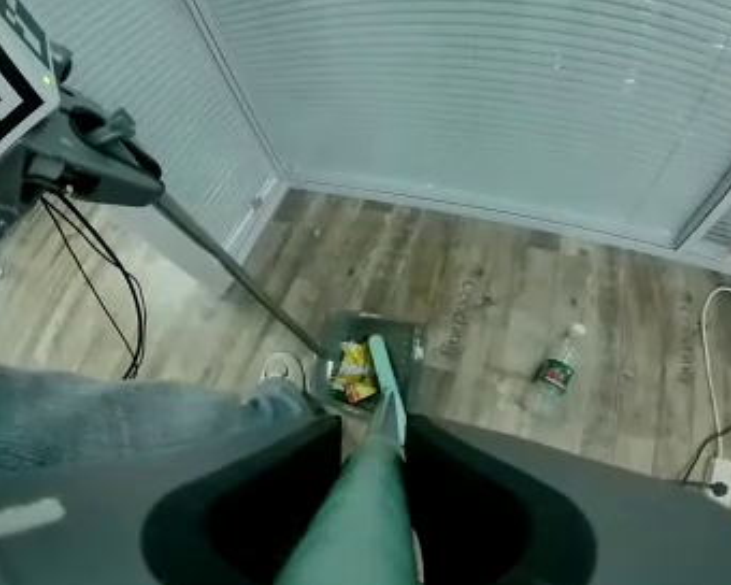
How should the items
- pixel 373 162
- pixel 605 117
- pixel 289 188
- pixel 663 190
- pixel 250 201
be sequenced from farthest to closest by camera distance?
pixel 289 188, pixel 250 201, pixel 373 162, pixel 663 190, pixel 605 117

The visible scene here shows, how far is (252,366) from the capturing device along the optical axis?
83.7 centimetres

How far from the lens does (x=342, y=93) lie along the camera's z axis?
2.276 ft

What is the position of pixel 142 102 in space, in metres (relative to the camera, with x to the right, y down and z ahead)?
(-0.493, -0.406, 0.564)

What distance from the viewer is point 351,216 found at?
3.204ft

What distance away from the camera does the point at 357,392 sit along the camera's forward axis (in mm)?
707

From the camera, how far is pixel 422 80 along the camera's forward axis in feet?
1.947

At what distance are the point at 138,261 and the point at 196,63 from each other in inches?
31.86

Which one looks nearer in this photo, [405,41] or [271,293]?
[405,41]

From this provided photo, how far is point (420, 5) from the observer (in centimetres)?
44.8

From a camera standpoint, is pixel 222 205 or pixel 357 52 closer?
pixel 357 52

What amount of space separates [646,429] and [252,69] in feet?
4.193

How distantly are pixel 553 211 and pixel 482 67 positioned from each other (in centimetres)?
44.2

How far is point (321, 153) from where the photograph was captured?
924 mm

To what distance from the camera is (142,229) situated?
673mm

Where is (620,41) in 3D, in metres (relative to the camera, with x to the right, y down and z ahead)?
(0.425, -0.412, 0.360)

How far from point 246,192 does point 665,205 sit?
1179 millimetres

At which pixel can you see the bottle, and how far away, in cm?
(557, 362), 62.4 cm
